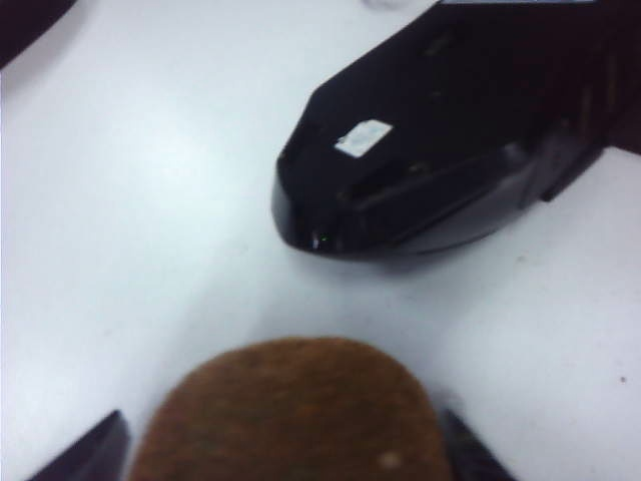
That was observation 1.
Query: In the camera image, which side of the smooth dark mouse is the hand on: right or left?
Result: left
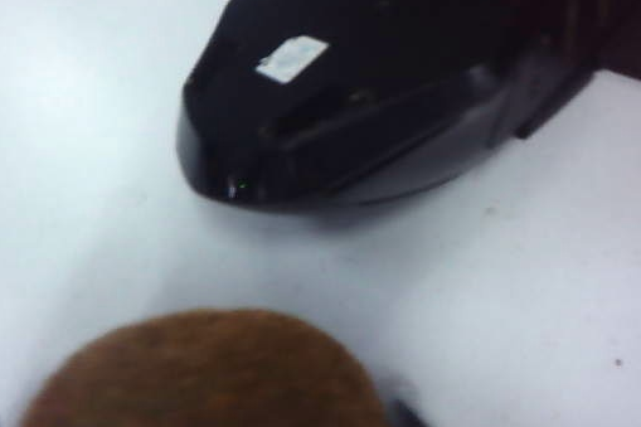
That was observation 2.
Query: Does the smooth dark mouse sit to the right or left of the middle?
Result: right
